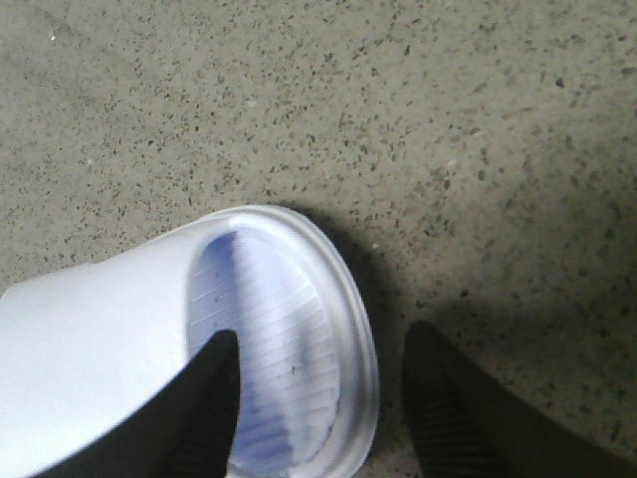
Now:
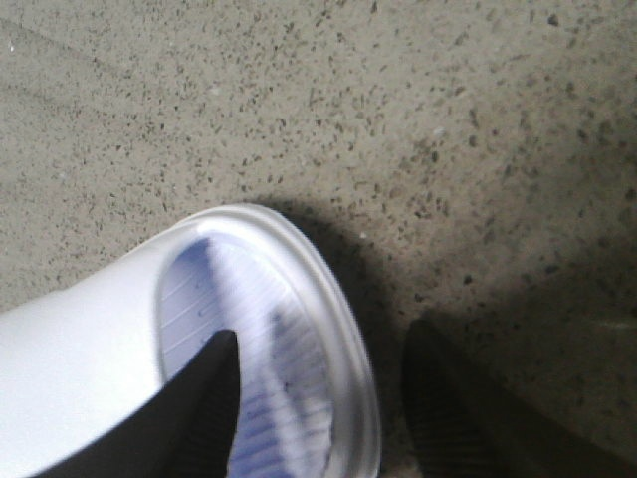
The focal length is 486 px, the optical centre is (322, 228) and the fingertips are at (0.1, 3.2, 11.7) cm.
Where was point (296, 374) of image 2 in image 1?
[305, 358]
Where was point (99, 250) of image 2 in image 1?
[118, 234]
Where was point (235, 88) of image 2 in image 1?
[271, 103]
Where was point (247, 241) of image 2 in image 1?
[274, 237]
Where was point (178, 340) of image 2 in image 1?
[198, 319]
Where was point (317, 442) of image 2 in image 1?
[320, 417]
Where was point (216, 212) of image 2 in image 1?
[246, 210]
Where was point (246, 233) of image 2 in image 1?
[274, 230]
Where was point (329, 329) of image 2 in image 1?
[343, 320]
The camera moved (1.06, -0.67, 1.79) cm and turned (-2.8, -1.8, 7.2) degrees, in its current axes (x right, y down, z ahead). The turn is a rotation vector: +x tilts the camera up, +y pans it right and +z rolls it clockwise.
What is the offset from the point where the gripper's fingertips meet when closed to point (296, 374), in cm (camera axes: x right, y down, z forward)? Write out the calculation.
Match in image 1: (305, 358)
Lens distortion: small
Without the rotation = (305, 358) rotated by (2.8, 1.8, -7.2) degrees = (335, 333)
Shift in y = 333 - 374 = -41 px
Pixels from centre = 333 - 228 = 105 px
Depth = (focal length * move down - pixels from centre * move ahead) / shift = (486 * (-0.67) - 105 * 1.79) / (-41) = (-325.62 - 187.95) / (-41) = -513.57 / (-41) = 12.5 cm
Right of the camera = (x - centre x) * depth / focal length = (296 - 322) * 12.5 / 486 = -0.7 cm
Down from the camera = (y - centre y) * depth / focal length = (374 - 228) * 12.5 / 486 = 3.8 cm
From the fingertips = (right, down, depth) - fingertips = (-0.7, 3.8, 12.5) - (0.1, 3.2, 11.7) = (-0.8, 0.6, 0.8) cm
Is that point where the fingertips would close? maybe
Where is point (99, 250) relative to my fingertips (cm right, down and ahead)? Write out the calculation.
Match in image 1: (118, 234)
Lens distortion: small
Without the rotation = (118, 234) rotated by (2.8, 1.8, -7.2) degrees = (137, 235)
Shift in x = 137 - 99 = 38 px
Pixels from centre = 137 - 322 = -185 px
Depth = (focal length * move right - pixels from centre * move ahead) / shift = (486 * 1.06 - (-185) * 1.79) / 38 = (515.16 - (-331.15)) / 38 = 846.31 / 38 = 22.3 cm
Right of the camera = (x - centre x) * depth / focal length = (99 - 322) * 22.3 / 486 = -10.2 cm
Down from the camera = (y - centre y) * depth / focal length = (250 - 228) * 22.3 / 486 = 1.0 cm
From the fingertips = (right, down, depth) - fingertips = (-10.2, 1.0, 22.3) - (0.1, 3.2, 11.7) = (-10.3, -2.2, 10.6) cm
Is that point where the fingertips would close? no
